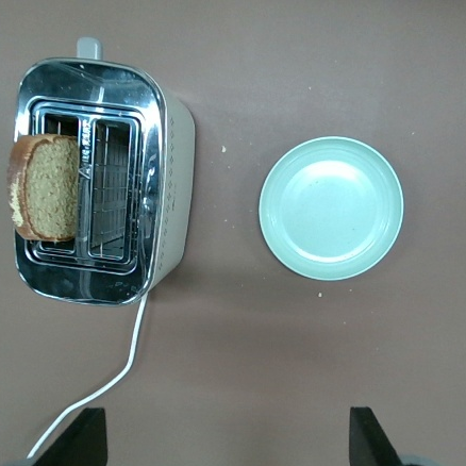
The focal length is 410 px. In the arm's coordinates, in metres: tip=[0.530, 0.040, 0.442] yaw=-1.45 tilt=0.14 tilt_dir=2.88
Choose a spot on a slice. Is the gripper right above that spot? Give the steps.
Slice: pixel (45, 160)
Spot straight below the gripper: (264, 238)
Error right in the image ≈ -0.200 m
Error up in the image ≈ 0.109 m
Image right, in the arm's axes = (cos(yaw), sin(yaw)) = (cos(-1.45), sin(-1.45)) = (0.121, -0.993)
Image up, in the arm's axes = (-sin(yaw), cos(yaw)) = (0.993, 0.121)
Move = error right * image right + error up * image up = -0.200 * (0.121, -0.993) + 0.109 * (0.993, 0.121) = (0.084, 0.212) m
Target = tip + move = (0.530, 0.040) + (0.084, 0.212) = (0.614, 0.252) m
Length of the move = sqrt(0.084^2 + 0.212^2) = 0.228 m
Lined up (within 0.02 m)? 0.228 >= 0.02, so no
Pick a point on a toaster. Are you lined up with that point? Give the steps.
Toaster: pixel (135, 132)
Spot straight below the gripper: (264, 238)
Error right in the image ≈ -0.119 m
Error up in the image ≈ 0.134 m
Image right, in the arm's axes = (cos(yaw), sin(yaw)) = (cos(-1.45), sin(-1.45)) = (0.121, -0.993)
Image up, in the arm's axes = (-sin(yaw), cos(yaw)) = (0.993, 0.121)
Move = error right * image right + error up * image up = -0.119 * (0.121, -0.993) + 0.134 * (0.993, 0.121) = (0.119, 0.134) m
Target = tip + move = (0.530, 0.040) + (0.119, 0.134) = (0.649, 0.174) m
Length of the move = sqrt(0.119^2 + 0.134^2) = 0.179 m
Lined up (within 0.02 m)? 0.179 >= 0.02, so no
